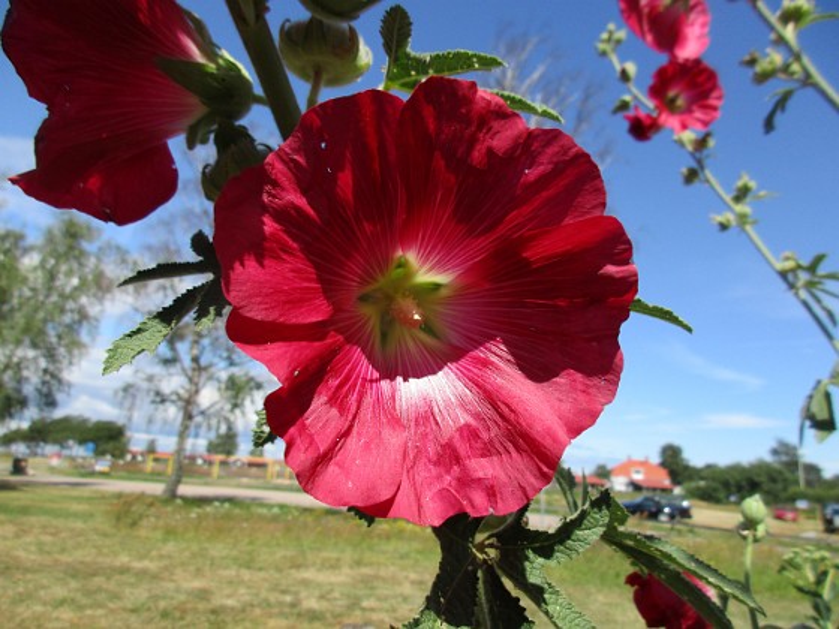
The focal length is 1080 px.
Along its longest axis, the flower bud located at (324, 51) measures 1.0 inches.
